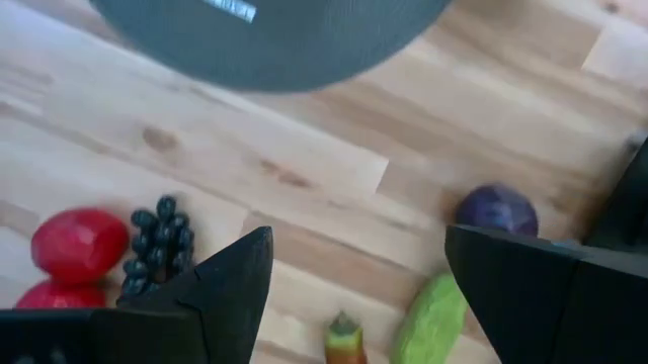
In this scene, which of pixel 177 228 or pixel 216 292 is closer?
pixel 216 292

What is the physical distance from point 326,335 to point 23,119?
345mm

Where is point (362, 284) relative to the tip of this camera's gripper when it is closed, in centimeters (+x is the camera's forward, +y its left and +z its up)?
(21.1, -2.3, -8.1)

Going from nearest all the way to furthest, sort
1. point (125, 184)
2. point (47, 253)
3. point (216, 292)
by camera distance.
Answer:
point (216, 292) → point (47, 253) → point (125, 184)

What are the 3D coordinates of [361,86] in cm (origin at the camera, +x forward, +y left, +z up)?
(28.7, -2.9, 8.5)

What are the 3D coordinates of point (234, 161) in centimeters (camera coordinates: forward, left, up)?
(30.2, 8.7, 2.0)

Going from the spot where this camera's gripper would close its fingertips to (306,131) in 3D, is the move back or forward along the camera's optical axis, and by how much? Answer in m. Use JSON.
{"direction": "forward", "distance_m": 0.186}

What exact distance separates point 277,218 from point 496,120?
217 mm

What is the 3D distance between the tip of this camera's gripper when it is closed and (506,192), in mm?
202

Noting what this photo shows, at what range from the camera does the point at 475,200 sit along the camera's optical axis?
0.262 metres

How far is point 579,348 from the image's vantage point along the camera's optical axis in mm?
58

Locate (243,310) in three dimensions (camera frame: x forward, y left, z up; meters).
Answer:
(0.077, 0.020, -0.030)

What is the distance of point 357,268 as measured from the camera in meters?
0.317

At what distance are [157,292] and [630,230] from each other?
351 mm

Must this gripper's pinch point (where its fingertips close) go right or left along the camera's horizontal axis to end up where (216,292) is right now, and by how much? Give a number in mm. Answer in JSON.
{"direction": "left", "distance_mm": 32}

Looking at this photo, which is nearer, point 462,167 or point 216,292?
point 216,292

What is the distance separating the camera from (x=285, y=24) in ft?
0.906

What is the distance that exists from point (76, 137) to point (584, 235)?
479 mm

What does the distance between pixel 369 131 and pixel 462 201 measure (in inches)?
3.92

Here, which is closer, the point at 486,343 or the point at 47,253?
the point at 47,253

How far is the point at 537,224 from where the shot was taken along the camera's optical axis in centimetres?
25.7

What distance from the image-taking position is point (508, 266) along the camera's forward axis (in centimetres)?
7.5

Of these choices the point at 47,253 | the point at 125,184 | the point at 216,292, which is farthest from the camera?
the point at 125,184

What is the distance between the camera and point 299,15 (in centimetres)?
27.5

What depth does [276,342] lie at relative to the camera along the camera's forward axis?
0.336m

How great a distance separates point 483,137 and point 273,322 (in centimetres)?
27.0

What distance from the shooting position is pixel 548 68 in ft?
0.910
